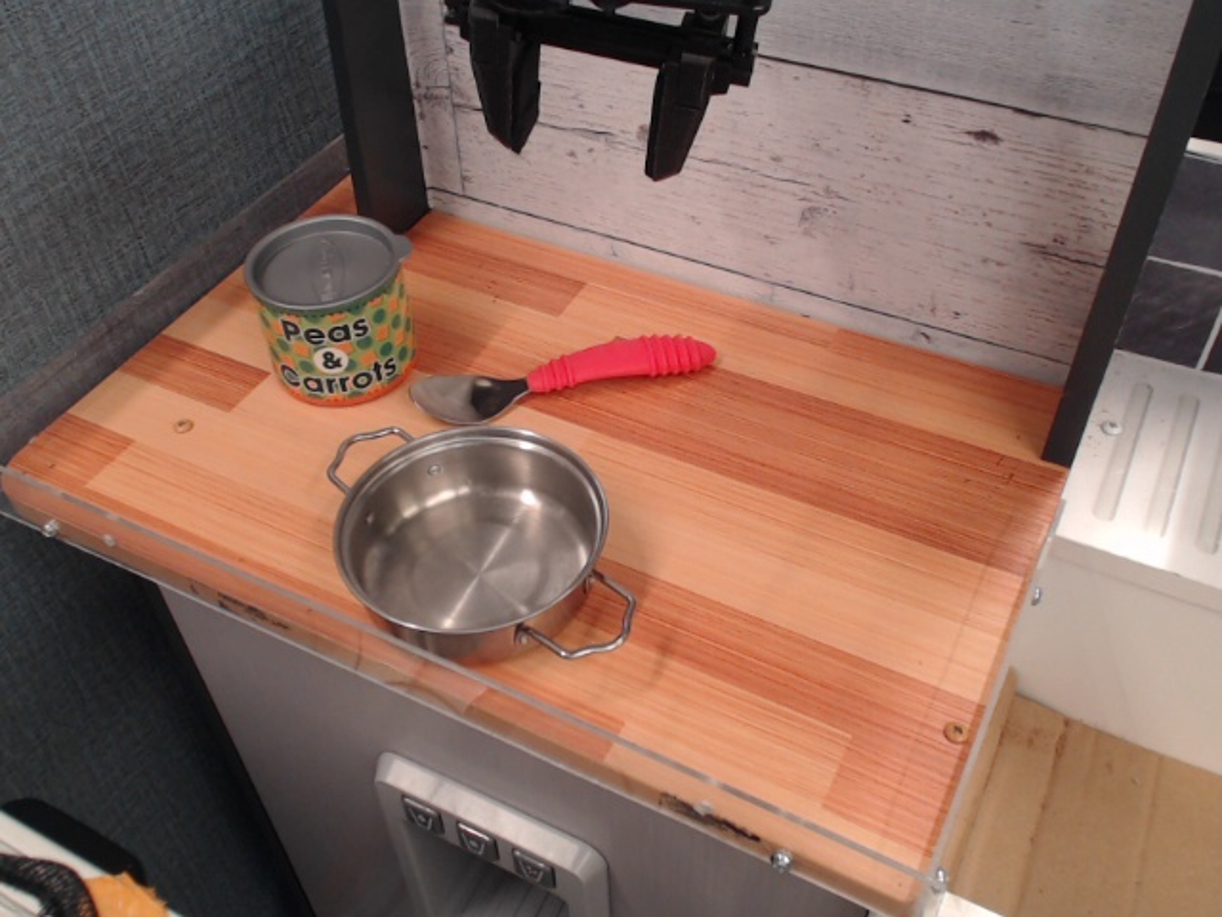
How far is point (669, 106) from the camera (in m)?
0.37
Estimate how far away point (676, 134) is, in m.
0.38
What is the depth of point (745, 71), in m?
0.36
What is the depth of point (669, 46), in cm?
36.3
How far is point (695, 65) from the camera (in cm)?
35.5
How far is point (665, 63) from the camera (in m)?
0.36
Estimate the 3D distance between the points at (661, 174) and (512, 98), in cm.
5.6
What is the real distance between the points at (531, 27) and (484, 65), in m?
0.02
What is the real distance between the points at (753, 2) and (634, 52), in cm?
4.1
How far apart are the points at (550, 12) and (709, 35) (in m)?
0.05
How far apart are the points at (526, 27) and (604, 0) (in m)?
0.04
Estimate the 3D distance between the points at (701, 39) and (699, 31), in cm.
0.3
